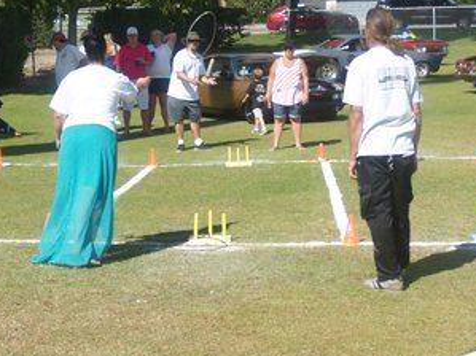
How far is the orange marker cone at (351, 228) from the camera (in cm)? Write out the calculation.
Opposite edges: (354, 214), (347, 245)
Actual size ~ 25.5 cm
Size in pixels = sqrt((354 - 347)**2 + (245 - 214)**2) = 32 px
Focal length ~ 1200 px
Distance = focal length * actual size / size in pixels = 1200 * 25.5 / 32 = 956.2 cm
